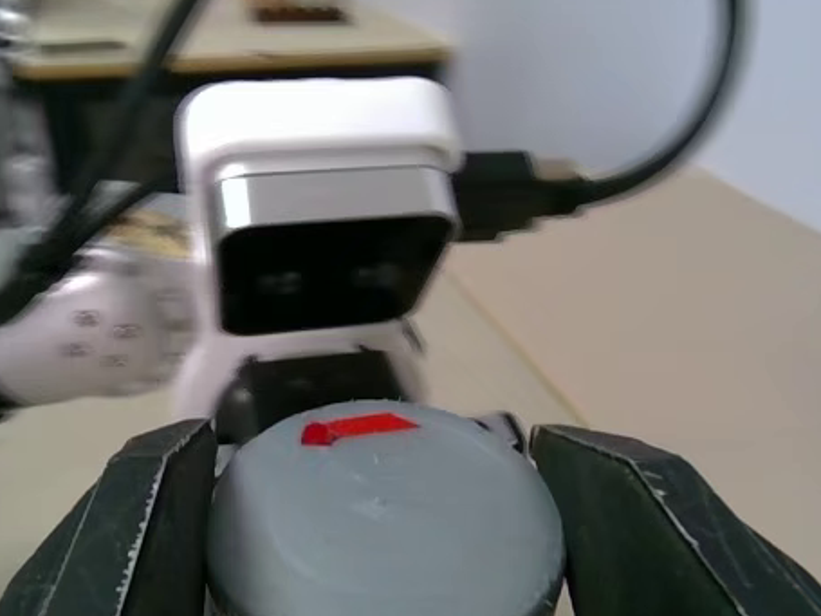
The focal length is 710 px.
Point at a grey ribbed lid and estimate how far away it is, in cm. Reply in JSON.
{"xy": [388, 562], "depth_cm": 8.6}
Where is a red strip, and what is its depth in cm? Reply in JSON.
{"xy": [368, 425], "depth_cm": 10.8}
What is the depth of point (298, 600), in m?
0.082
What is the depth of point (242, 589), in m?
0.085
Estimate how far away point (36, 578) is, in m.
0.064
